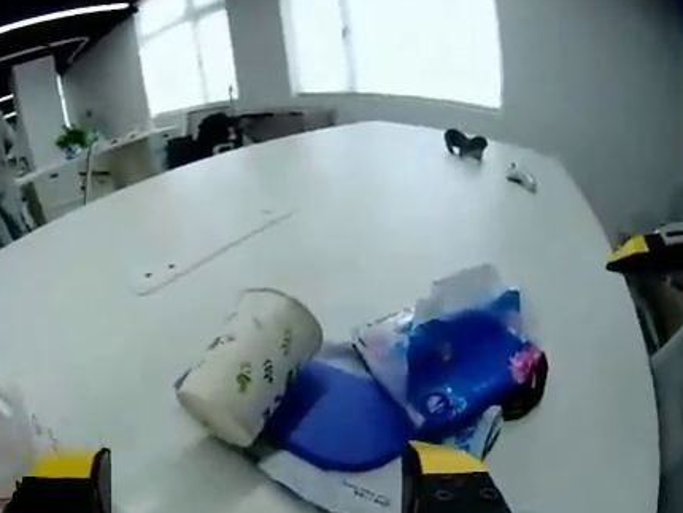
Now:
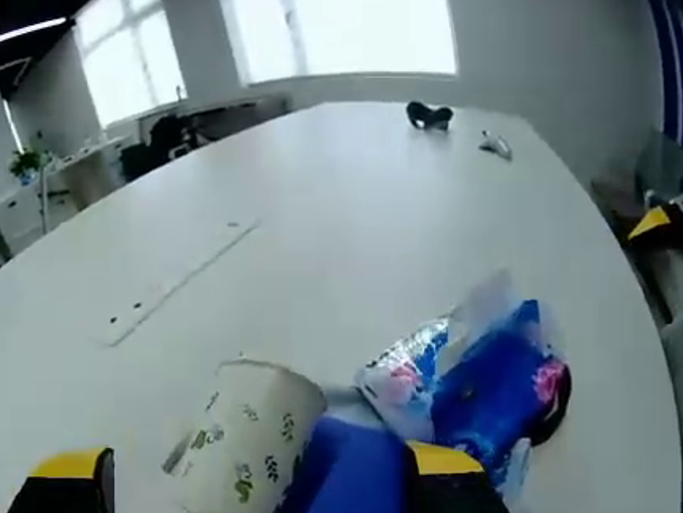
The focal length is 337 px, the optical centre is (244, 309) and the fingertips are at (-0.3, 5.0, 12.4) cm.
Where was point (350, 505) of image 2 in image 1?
[331, 433]
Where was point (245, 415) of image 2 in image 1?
[254, 326]
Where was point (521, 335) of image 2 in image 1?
[501, 320]
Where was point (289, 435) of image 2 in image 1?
[287, 350]
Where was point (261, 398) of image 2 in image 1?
[270, 314]
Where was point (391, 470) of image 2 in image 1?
[372, 412]
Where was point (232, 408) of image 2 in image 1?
[245, 322]
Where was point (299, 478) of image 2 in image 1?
[289, 396]
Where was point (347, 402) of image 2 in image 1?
[341, 355]
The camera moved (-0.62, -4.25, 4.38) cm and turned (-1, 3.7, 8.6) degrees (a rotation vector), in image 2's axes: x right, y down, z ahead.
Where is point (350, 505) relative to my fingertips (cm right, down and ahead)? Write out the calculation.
Same point in image 1: (331, 433)
Lens distortion: too large to triangulate
Depth: about 15.7 cm
Right of the camera: about 5.8 cm
Down from the camera: about 10.9 cm
Offset = (right, down, depth) - fingertips = (5.8, 10.9, 15.7) - (-0.3, 5.0, 12.4) = (6.1, 5.9, 3.3) cm
If I closed now, would that point be between the fingertips? no
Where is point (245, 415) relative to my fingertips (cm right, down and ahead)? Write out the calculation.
Same point in image 1: (254, 326)
Lens distortion: small
With the camera's turn undone = (254, 326) rotated by (1, -3.7, -8.6) degrees = (234, 320)
Parallax in y = 320 - 415 = -95 px
Pixels from centre = 320 - 309 = 11 px
Depth = (focal length * move down - pixels from centre * move ahead) / parallax = (337 * (-4.25) - 11 * 4.38) / (-95) = (-1432.25 - 48.18) / (-95) = -1480.43 / (-95) = 15.6 cm
Right of the camera: about 0.0 cm
Down from the camera: about 5.1 cm
Offset = (right, down, depth) - fingertips = (0.0, 5.1, 15.6) - (-0.3, 5.0, 12.4) = (0.3, 0.1, 3.2) cm
If I closed now, would that point be between the fingertips? no
